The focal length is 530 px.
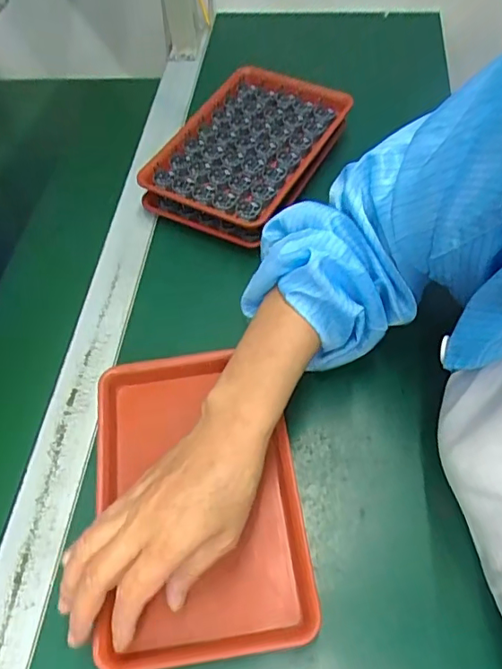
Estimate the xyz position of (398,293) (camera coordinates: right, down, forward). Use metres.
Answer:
(0.116, -0.032, 0.416)

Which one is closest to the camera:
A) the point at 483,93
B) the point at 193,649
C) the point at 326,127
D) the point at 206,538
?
the point at 483,93

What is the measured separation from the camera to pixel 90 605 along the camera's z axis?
1.066 ft

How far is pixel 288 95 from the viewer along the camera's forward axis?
645 mm

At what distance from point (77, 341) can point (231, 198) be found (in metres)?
0.21

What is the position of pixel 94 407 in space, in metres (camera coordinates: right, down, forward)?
(-0.143, 0.067, 0.484)

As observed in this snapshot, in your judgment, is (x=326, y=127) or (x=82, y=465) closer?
(x=82, y=465)

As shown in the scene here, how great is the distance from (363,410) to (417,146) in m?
0.22

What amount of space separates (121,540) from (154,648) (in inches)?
4.00

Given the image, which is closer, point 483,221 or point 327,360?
point 483,221

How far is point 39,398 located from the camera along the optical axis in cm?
125.2

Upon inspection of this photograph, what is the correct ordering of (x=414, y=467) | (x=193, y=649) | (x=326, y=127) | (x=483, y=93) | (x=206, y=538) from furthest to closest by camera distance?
1. (x=326, y=127)
2. (x=414, y=467)
3. (x=193, y=649)
4. (x=206, y=538)
5. (x=483, y=93)

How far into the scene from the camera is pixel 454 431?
13.77 inches

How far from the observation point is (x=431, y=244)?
345 millimetres

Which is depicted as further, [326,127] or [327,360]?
[326,127]

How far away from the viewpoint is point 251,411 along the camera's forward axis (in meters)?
0.36

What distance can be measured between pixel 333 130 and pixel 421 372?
30.6 centimetres

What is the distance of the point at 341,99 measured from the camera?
62.5cm

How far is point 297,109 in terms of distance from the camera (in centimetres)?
62.6

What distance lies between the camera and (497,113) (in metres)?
0.28

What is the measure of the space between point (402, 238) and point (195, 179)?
0.926 feet

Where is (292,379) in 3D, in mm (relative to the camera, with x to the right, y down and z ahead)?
(30, 33, 383)

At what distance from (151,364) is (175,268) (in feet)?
0.50
